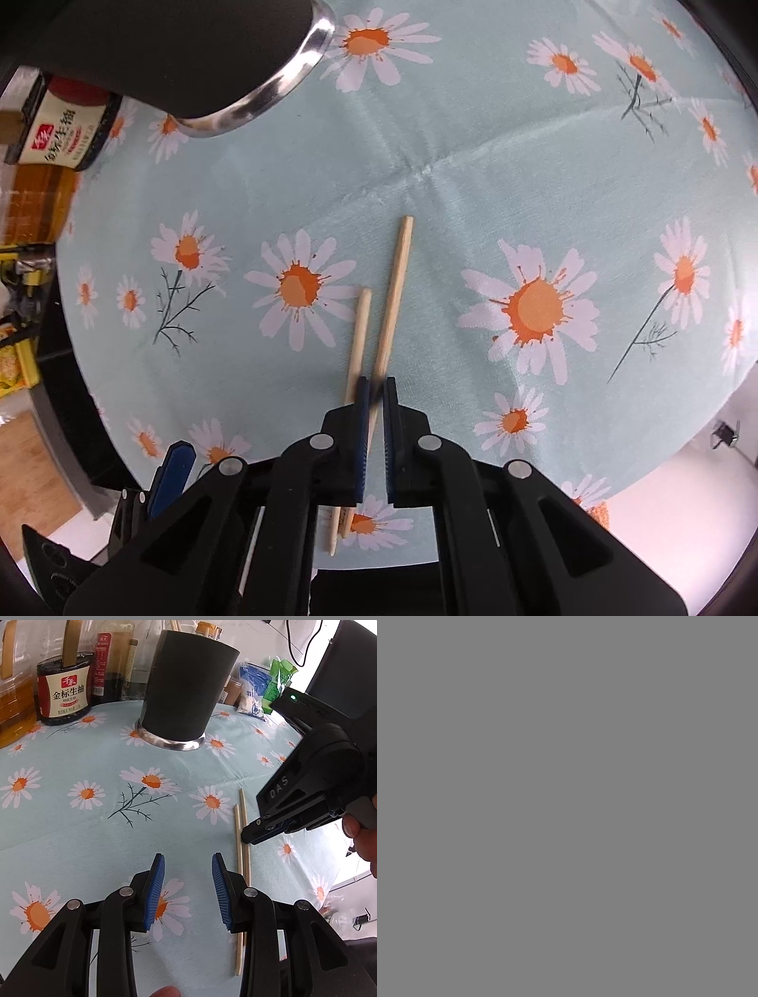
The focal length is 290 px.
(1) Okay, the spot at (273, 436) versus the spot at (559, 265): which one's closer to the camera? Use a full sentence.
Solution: Comparing the spot at (273, 436) with the spot at (559, 265), the nearer to the camera is the spot at (559, 265).
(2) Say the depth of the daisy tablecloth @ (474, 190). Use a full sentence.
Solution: The daisy tablecloth @ (474, 190) lies at roughly 4.2 inches from the camera.
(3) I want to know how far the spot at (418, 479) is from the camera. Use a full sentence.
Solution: The distance between the camera and the spot at (418, 479) comes out to 2.7 inches.
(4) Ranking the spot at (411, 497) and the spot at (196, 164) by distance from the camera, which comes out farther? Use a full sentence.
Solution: In terms of distance to the camera, between the spot at (411, 497) and the spot at (196, 164) the larger belongs to the spot at (196, 164).
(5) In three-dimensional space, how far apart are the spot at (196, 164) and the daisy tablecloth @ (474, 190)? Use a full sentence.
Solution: The actual distance between the spot at (196, 164) and the daisy tablecloth @ (474, 190) is close to 5.9 inches.
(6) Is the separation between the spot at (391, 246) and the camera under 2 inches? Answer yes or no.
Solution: no
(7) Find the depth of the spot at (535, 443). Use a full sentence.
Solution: The spot at (535, 443) appears at a camera distance of 4.7 inches.
